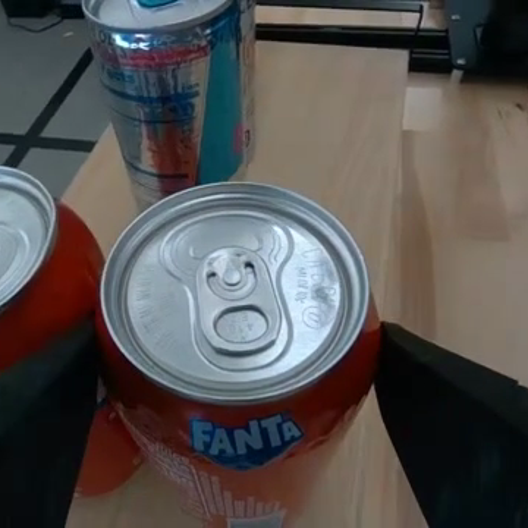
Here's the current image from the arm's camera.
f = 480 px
(1) does the gripper need to shift left to line up with the blue can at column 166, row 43
Solution: Yes
(2) how far in front of the tool tip is the blue can, along the approach
Give it in millimetres.
Solution: 64 mm
(3) Going by the picture from the wrist, should the gripper shift up or shift down to point at the blue can?
Solution: Up
